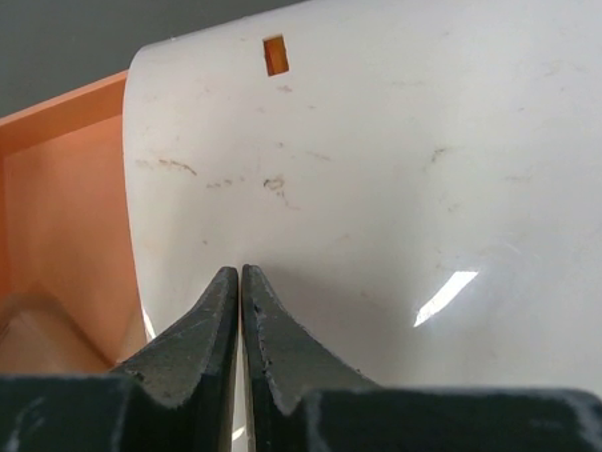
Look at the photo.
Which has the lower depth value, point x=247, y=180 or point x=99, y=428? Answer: point x=99, y=428
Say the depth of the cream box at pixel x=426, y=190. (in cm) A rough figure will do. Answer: 15 cm
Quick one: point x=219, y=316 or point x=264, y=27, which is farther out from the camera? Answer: point x=264, y=27
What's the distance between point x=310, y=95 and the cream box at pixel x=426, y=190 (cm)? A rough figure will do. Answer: 5 cm
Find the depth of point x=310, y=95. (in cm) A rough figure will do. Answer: 16 cm
